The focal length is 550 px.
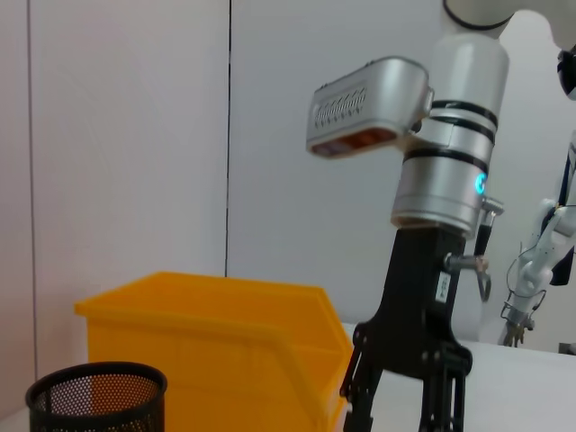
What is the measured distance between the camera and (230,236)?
906 mm

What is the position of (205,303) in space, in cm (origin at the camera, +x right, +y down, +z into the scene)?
(-7.9, 8.9, 56.9)

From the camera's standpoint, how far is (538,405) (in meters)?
0.564

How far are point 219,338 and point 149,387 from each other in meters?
0.073

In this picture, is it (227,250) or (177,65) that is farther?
(227,250)

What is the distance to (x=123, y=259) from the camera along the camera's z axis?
654 mm

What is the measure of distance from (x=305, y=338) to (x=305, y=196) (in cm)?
35.2

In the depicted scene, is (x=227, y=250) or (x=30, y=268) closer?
(x=30, y=268)

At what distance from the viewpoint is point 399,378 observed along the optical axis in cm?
62.3

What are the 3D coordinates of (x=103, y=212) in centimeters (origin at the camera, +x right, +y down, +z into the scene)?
(-19.9, -0.6, 61.3)

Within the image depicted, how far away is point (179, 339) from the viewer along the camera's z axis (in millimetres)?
442

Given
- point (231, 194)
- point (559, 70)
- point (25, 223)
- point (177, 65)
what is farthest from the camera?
point (559, 70)

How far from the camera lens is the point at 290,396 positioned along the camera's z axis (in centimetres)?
41.8

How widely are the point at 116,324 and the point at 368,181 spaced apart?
0.479 meters

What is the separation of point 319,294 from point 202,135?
0.374 m

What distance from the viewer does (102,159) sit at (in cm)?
60.7

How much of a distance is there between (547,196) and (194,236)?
1737 millimetres

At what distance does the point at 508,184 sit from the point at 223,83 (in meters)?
1.646

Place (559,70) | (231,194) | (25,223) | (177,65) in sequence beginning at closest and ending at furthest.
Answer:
1. (25,223)
2. (177,65)
3. (231,194)
4. (559,70)

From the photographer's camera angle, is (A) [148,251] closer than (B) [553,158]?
Yes

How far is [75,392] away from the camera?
1.211ft

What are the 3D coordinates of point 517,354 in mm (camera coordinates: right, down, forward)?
(301, 174, 709)

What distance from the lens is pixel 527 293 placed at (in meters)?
1.786
